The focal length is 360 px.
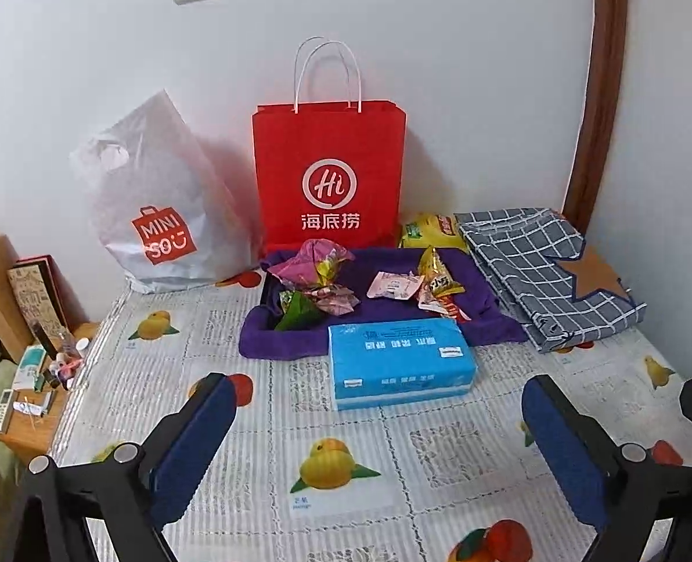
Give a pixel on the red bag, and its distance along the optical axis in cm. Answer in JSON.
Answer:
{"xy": [328, 174], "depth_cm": 53.5}

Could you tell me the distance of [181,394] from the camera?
0.393 m

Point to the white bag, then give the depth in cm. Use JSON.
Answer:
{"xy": [158, 205], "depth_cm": 47.2}

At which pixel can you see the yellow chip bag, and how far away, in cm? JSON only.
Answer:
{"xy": [431, 228], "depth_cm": 65.5}

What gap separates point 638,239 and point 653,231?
0.049 m

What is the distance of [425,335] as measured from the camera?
1.294 feet

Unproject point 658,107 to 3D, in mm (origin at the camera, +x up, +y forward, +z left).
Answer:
(335, 420, -586)

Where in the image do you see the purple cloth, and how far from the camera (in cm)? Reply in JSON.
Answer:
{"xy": [380, 305], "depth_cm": 53.3}

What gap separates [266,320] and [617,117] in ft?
2.605

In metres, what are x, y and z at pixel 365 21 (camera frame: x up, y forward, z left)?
(0.438, 0.486, -0.022)

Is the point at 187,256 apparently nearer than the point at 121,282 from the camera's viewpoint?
Yes

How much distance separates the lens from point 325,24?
48.4cm

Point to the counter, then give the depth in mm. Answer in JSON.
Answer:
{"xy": [357, 459], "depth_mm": 328}

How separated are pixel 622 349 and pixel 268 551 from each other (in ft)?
1.798

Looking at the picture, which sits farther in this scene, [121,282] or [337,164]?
[121,282]

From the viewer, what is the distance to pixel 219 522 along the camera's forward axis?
0.262 meters

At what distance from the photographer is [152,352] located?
17.71 inches

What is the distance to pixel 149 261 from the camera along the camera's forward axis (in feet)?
1.730

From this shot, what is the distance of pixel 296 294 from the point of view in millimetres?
447

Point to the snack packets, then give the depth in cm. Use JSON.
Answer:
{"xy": [431, 282], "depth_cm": 53.7}

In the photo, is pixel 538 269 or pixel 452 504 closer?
pixel 452 504

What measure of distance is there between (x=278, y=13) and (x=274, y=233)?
381 mm

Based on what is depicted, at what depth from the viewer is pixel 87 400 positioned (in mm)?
366
